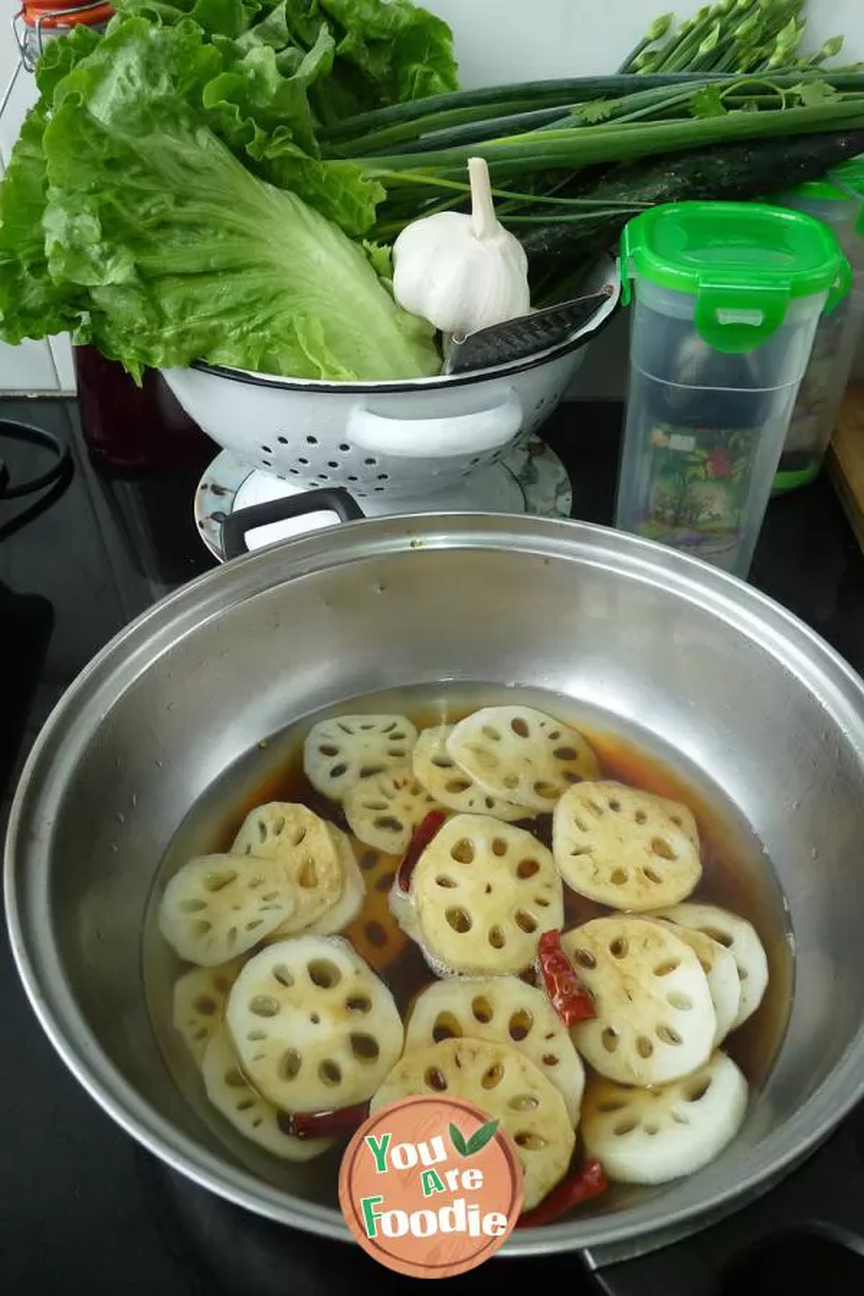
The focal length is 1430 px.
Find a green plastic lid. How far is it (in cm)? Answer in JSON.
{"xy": [733, 264], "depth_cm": 64.7}
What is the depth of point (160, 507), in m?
0.810
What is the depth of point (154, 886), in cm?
64.4
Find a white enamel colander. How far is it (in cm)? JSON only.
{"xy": [383, 418], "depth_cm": 63.6}
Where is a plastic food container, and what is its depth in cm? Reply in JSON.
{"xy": [717, 365], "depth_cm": 69.2}
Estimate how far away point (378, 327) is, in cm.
65.2
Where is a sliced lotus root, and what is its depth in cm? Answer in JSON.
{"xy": [497, 1099], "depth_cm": 54.5}
